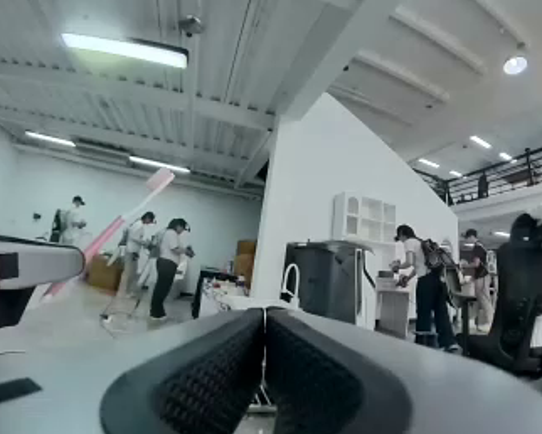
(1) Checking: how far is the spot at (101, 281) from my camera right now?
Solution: 426.8 centimeters
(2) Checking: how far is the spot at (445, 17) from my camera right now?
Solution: 393.0 centimeters
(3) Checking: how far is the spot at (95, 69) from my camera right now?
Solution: 230.6 centimeters
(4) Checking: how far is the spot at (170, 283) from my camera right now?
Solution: 352.6 centimeters
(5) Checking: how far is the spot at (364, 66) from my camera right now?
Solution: 558.1 centimeters
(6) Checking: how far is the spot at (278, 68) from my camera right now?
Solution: 213.5 centimeters
